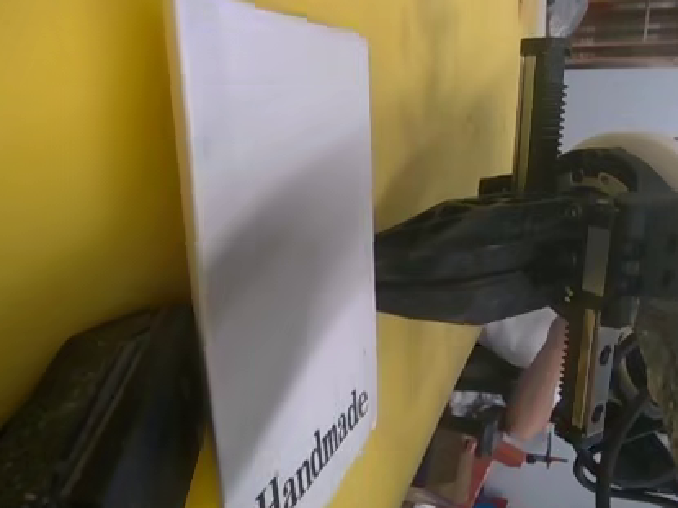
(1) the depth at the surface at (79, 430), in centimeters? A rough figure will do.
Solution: 6 centimeters
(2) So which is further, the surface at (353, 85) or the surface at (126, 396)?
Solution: The surface at (353, 85)
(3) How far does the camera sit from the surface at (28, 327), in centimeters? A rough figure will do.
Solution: 7 centimeters
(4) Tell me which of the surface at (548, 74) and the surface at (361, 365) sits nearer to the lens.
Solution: The surface at (361, 365)
